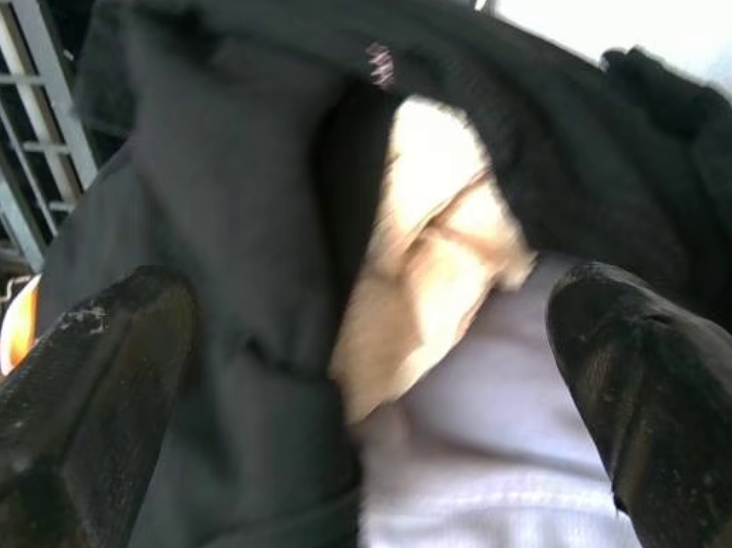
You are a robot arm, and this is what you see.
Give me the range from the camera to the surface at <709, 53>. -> 70.2 centimeters.
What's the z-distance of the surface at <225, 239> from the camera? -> 13.8 centimeters.
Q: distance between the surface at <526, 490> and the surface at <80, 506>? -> 10.7 centimeters.
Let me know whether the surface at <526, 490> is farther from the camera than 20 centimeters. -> No.
